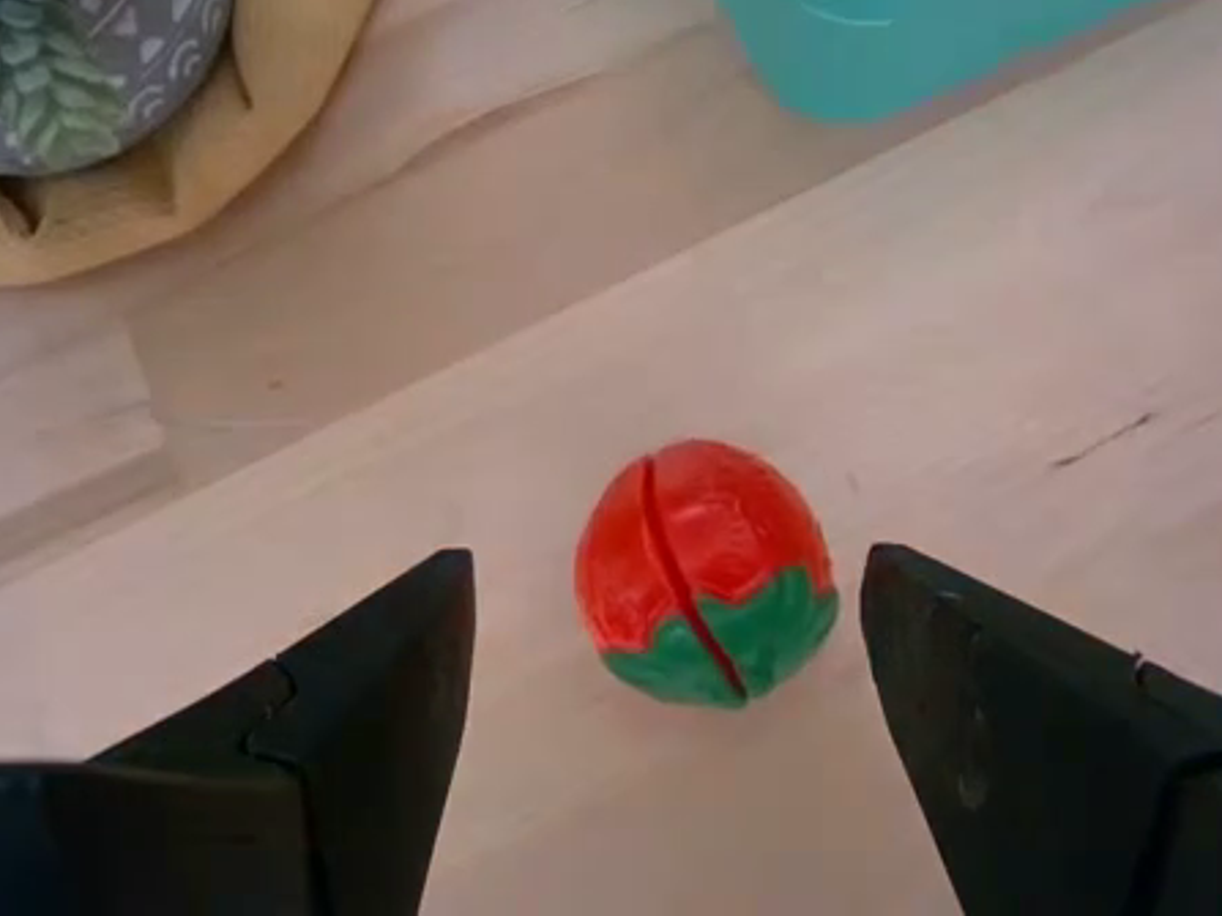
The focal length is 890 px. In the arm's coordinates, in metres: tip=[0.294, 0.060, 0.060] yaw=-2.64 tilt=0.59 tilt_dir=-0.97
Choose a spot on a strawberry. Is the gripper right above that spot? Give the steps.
Strawberry: pixel (703, 570)
Where the gripper would land: (647, 600)
Error right in the image ≈ 0.010 m
Error up in the image ≈ 0.005 m
Image right, in the arm's axes = (cos(yaw), sin(yaw)) = (cos(-2.64), sin(-2.64)) = (-0.877, -0.481)
Image up, in the arm's axes = (-sin(yaw), cos(yaw)) = (0.481, -0.877)
Move = error right * image right + error up * image up = 0.010 * (-0.877, -0.481) + 0.005 * (0.481, -0.877) = (-0.006, -0.009) m
Goal = tip + move = (0.294, 0.060) + (-0.006, -0.009) = (0.288, 0.051) m
Distance to move = sqrt((-0.006)^2 + (-0.009)^2) = 0.011 m
Lined up (within 0.02 m)? 0.011 < 0.02, so yes
